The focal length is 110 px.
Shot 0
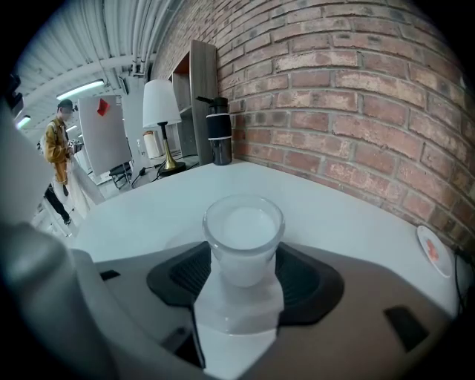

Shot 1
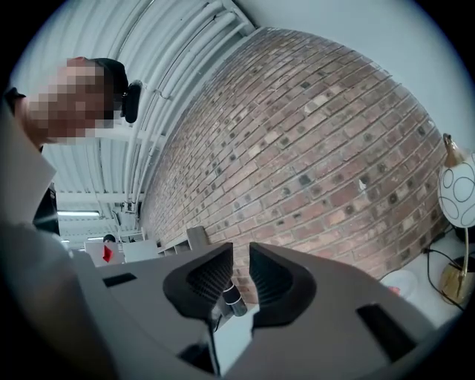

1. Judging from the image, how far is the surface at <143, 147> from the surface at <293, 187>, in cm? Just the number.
174.4
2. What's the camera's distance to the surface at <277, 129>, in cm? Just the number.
45.6
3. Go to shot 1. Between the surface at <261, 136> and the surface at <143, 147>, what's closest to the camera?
surface at <261, 136>
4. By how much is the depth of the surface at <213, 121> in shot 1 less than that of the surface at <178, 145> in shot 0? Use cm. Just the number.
35.7
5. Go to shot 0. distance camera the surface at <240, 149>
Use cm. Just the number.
48.0
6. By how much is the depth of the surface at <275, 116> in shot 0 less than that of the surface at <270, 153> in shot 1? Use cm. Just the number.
16.6
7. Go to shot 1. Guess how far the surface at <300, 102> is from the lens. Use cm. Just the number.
39.0
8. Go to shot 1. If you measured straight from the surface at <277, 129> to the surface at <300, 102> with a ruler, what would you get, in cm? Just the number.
16.4
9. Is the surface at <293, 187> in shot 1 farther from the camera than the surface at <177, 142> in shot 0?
no
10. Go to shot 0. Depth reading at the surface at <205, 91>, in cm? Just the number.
39.6
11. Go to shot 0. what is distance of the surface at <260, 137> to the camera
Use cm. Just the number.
38.4
